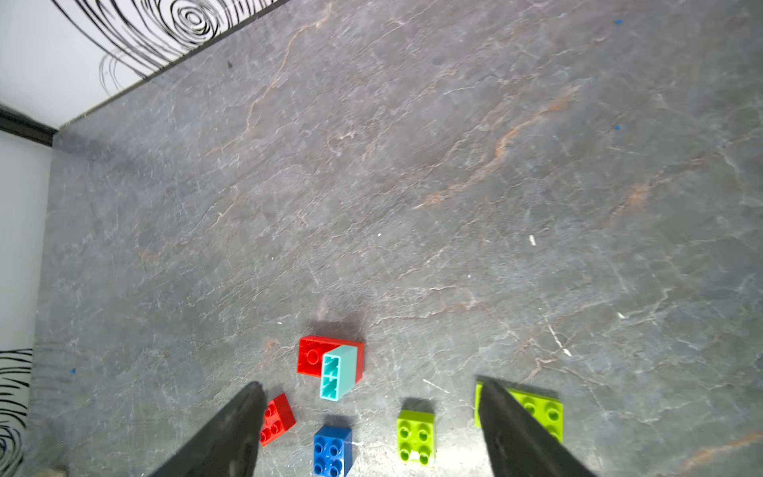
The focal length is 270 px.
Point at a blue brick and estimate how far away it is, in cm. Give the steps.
Pixel: (332, 443)
Edges: (314, 451), (351, 451)
Size in the image = 351 - 314 = 37 px
Physical size ≈ 3.5 cm
Distance = focal length × physical size / size in the image = 270 × 3.5 / 37 = 25.5 cm
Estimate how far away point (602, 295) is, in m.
0.22
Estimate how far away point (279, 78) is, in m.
0.36
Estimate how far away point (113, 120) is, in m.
0.47
